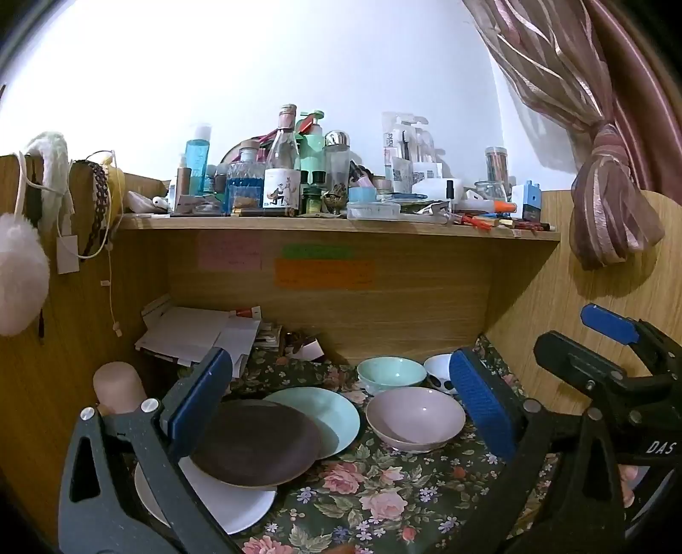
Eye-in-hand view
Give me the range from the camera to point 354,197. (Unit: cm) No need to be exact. 30 cm
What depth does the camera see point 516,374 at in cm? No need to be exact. 46 cm
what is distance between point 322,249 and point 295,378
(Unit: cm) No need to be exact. 26 cm
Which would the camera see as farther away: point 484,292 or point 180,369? point 484,292
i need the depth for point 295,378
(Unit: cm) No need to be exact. 46 cm
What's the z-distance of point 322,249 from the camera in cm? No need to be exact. 54 cm
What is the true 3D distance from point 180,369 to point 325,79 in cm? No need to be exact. 67 cm
